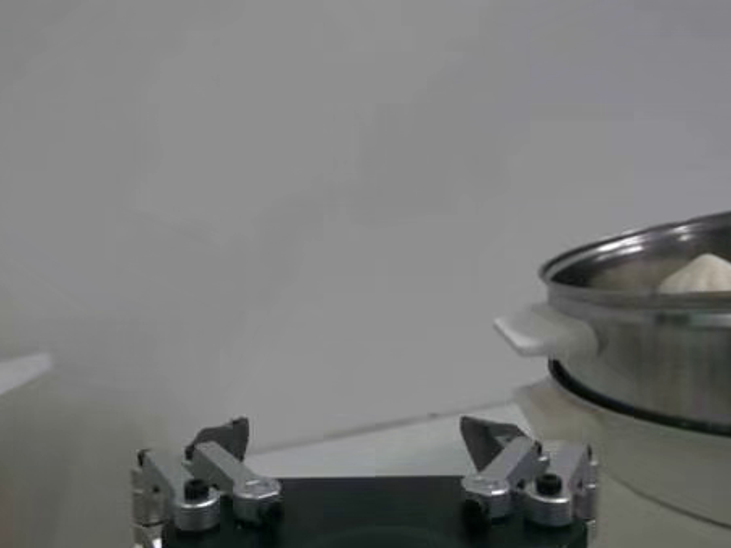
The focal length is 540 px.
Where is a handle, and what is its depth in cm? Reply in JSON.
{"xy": [544, 333], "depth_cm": 32.3}
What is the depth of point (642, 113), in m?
0.64
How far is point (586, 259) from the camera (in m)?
0.43
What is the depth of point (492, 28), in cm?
62.6
